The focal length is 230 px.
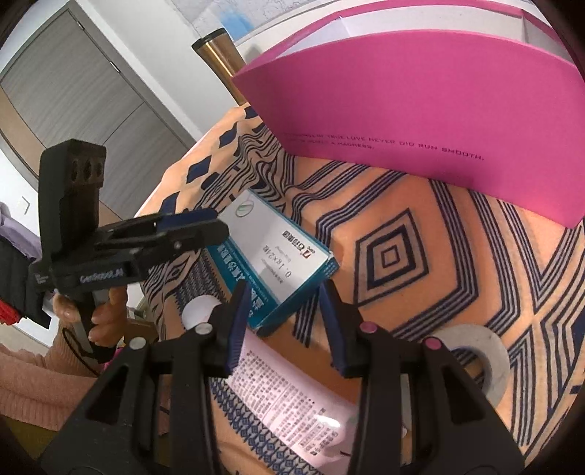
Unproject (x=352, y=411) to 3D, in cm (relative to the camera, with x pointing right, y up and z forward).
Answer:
(3.0, -8.0, 7.1)

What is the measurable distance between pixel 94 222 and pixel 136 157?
1.26 metres

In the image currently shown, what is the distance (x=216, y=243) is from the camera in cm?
15.9

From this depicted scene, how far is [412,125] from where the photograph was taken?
0.11 meters

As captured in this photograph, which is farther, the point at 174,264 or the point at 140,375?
the point at 174,264

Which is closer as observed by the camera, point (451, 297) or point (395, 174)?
point (451, 297)

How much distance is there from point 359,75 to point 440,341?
13.5cm

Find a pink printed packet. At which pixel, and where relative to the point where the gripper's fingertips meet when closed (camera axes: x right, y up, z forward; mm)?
(292, 398), offset (3, -42, -46)

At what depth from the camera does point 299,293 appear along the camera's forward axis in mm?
124

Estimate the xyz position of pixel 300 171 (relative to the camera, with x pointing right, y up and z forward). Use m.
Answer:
(0.016, 0.057, 0.213)

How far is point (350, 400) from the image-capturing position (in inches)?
3.42

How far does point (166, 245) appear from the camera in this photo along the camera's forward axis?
13.3cm

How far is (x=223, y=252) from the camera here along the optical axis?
17.1 centimetres

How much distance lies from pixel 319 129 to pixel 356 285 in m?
0.12

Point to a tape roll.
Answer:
(475, 351)

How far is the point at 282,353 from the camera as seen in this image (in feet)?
0.40

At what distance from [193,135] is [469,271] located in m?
1.51

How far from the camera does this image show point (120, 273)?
0.335 feet
